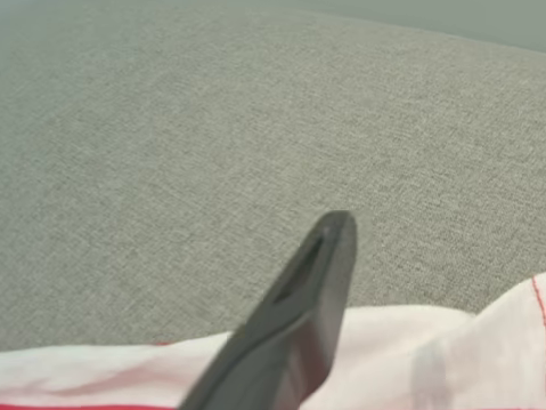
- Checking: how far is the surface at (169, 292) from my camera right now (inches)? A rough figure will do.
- ~9 inches
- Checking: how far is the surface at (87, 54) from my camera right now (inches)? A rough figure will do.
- ~15 inches
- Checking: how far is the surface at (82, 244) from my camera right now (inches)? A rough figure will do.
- ~10 inches
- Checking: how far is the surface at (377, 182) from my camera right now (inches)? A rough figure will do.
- ~8 inches
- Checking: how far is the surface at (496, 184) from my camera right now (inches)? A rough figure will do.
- ~8 inches
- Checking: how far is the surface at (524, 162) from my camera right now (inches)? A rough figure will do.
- ~8 inches
